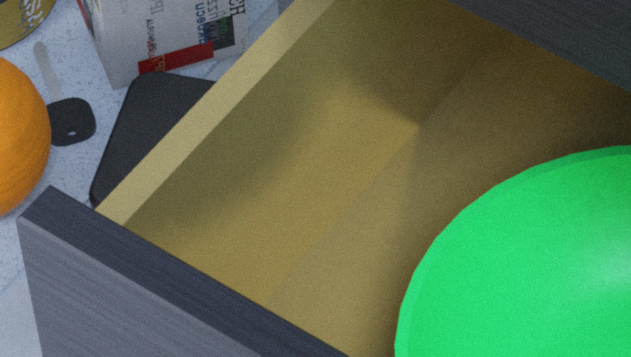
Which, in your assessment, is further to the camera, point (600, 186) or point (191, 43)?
point (191, 43)

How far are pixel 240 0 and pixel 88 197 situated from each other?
0.324 ft

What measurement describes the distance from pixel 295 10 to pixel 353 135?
0.060m

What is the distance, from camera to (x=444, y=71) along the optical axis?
0.723m

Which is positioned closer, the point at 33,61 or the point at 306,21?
the point at 306,21

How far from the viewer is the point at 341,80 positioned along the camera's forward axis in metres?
0.667

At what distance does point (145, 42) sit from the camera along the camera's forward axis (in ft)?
3.406

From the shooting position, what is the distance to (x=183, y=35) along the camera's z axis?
1043 millimetres

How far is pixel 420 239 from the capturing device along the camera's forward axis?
27.63 inches

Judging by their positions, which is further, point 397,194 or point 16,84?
point 16,84

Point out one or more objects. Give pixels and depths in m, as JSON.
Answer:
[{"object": "key", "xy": [64, 108], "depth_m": 1.045}]

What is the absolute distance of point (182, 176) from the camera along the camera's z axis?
616 mm

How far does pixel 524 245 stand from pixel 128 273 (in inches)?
5.69

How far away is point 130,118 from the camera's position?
103.4cm

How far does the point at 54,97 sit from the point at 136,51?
0.039 m

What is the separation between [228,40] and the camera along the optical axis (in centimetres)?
105.5

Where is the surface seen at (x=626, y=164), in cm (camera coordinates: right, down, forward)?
(8.0, -0.4, 67.9)

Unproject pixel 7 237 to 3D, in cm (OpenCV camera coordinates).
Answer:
(-11.8, 2.3, 101.0)
